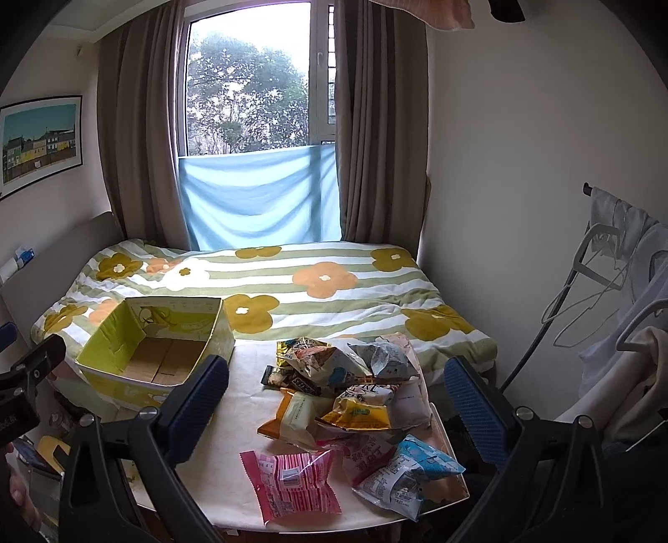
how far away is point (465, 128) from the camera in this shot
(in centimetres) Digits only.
92.4
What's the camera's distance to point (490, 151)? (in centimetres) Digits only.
79.9
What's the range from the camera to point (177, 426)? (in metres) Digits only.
0.067
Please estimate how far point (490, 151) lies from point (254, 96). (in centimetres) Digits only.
144.5
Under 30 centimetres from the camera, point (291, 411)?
nope
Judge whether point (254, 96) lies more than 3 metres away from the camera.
nope
